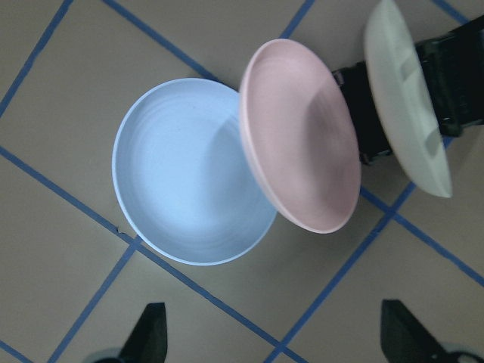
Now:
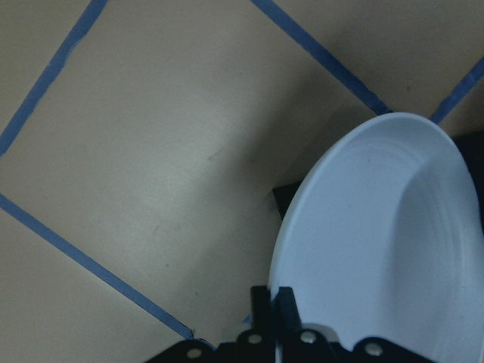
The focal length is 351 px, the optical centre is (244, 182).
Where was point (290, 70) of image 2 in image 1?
[161, 61]
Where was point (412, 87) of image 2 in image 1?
[233, 67]
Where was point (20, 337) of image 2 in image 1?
[11, 237]
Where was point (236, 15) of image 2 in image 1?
[127, 32]
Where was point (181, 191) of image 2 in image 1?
[104, 137]
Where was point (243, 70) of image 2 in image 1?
[133, 63]
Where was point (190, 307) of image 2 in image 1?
[115, 211]
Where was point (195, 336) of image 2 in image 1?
[119, 231]
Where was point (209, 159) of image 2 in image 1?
[119, 116]
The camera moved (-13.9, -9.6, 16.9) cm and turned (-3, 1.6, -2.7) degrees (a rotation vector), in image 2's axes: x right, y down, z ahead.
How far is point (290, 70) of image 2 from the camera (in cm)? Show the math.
In image 1: (161, 61)
Lens distortion: small
Without the rotation = (161, 61) rotated by (3, -1.6, 2.7) degrees = (155, 35)
Disparity in x = 155 - 290 = -135 px
Pixels from centre = 155 - 244 = -89 px
Depth = (focal length * move right - pixels from centre * move ahead) / disparity = (351 * (-13.9) - (-89) * 16.9) / (-135) = (-4878.9 - (-1504.1)) / (-135) = -3374.8 / (-135) = 25.0 cm
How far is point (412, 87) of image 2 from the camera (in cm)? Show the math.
In image 1: (233, 67)
Lens distortion: small
Without the rotation = (233, 67) rotated by (3, -1.6, 2.7) degrees = (229, 46)
Disparity in x = 229 - 412 = -183 px
Pixels from centre = 229 - 244 = -15 px
Depth = (focal length * move right - pixels from centre * move ahead) / disparity = (351 * (-13.9) - (-15) * 16.9) / (-183) = (-4878.9 - (-253.5)) / (-183) = -4625.4 / (-183) = 25.3 cm
